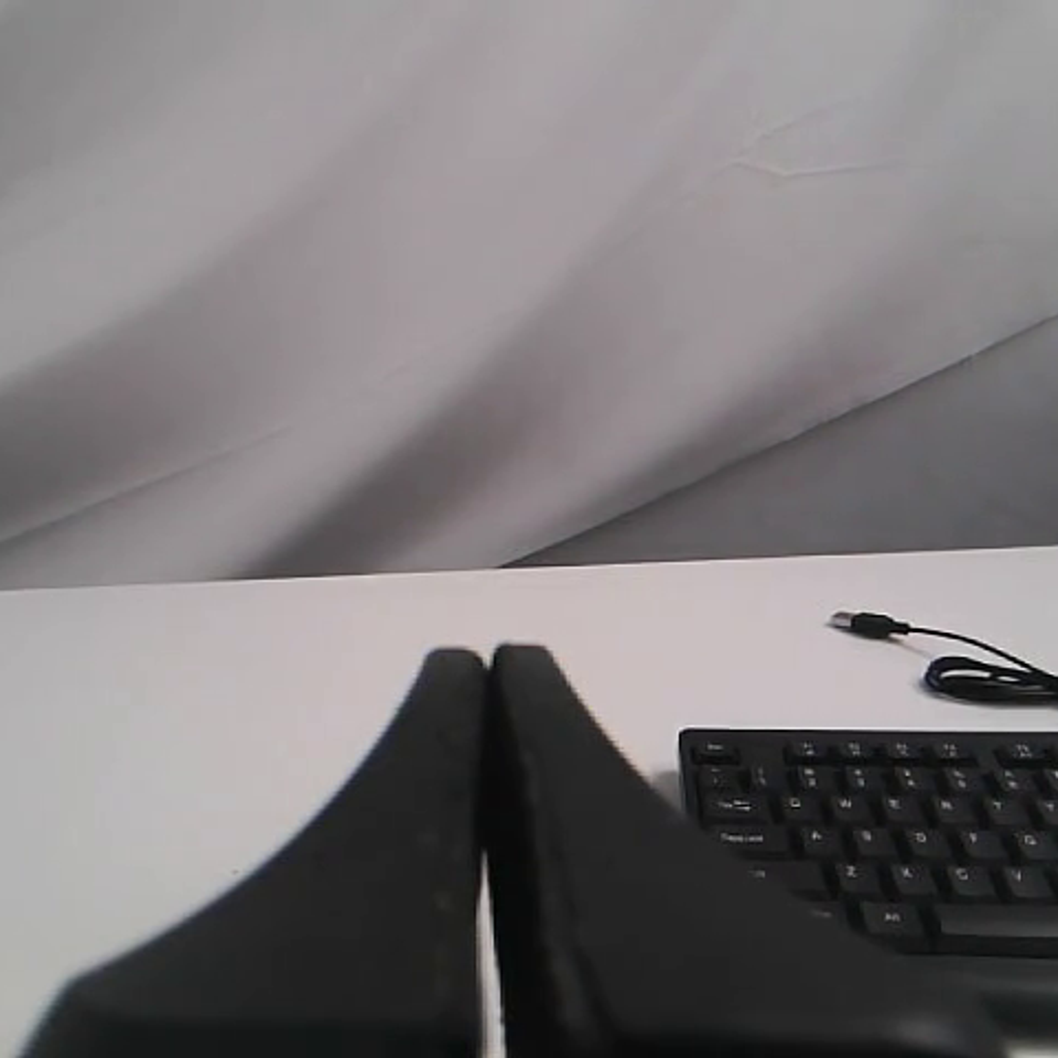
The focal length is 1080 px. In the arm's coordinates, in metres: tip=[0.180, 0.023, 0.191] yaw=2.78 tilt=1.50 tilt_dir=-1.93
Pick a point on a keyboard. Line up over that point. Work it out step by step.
Keyboard: at (1019, 860)
Spot straight below the gripper: below the picture
Error right in the picture ≈ 0.140 m
Error up in the picture ≈ 0.135 m
Picture right, in the arm's axes = (cos(yaw), sin(yaw)) = (cos(2.78), sin(2.78)) = (-0.935, 0.354)
Picture up, in the arm's axes = (-sin(yaw), cos(yaw)) = (-0.354, -0.935)
Move = error right × picture right + error up × picture up = 0.140 × (-0.935, 0.354) + 0.135 × (-0.354, -0.935) = (-0.179, -0.077) m
Target = tip + move = (0.180, 0.023) + (-0.179, -0.077) = (0.001, -0.054) m
Distance to move = √((-0.179)² + (-0.077)²) = 0.195 m
Already lined up (within 0.02 m)? 0.195 ≥ 0.02, so no
